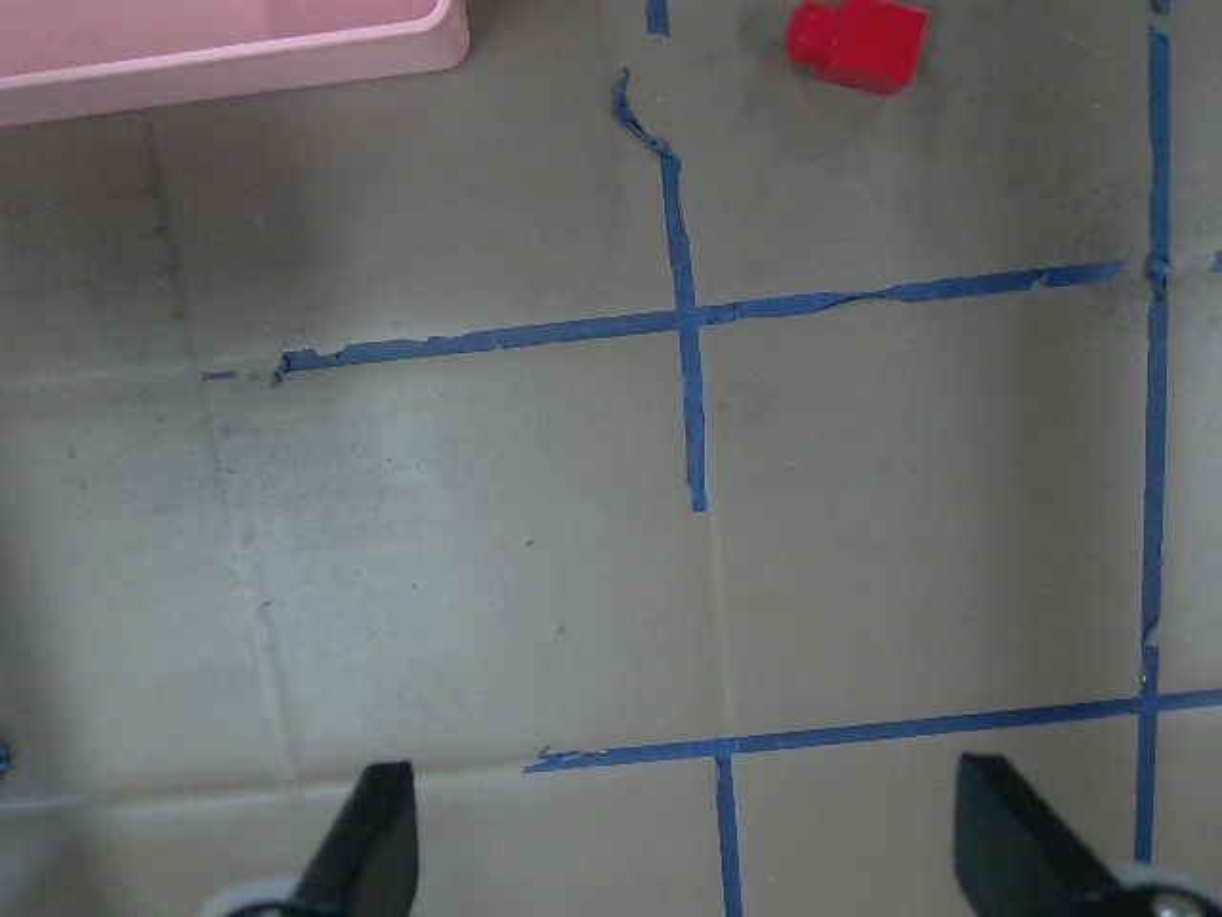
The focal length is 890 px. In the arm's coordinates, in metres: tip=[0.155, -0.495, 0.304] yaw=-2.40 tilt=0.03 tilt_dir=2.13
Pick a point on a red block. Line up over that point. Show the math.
Red block: at (863, 42)
Where the gripper would land: (642, 484)
Error right in the image: about 0.101 m
Error up in the image: about 0.205 m
Image right, in the arm's axes = (cos(yaw), sin(yaw)) = (cos(-2.40), sin(-2.40)) = (-0.737, -0.675)
Image up, in the arm's axes = (-sin(yaw), cos(yaw)) = (0.675, -0.737)
Move = error right * image right + error up * image up = 0.101 * (-0.737, -0.675) + 0.205 * (0.675, -0.737) = (0.064, -0.219) m
Target = tip + move = (0.155, -0.495) + (0.064, -0.219) = (0.219, -0.714) m
Distance to move = sqrt(0.064^2 + (-0.219)^2) = 0.228 m
Lined up before moving (within 0.02 m)? 0.228 >= 0.02, so no
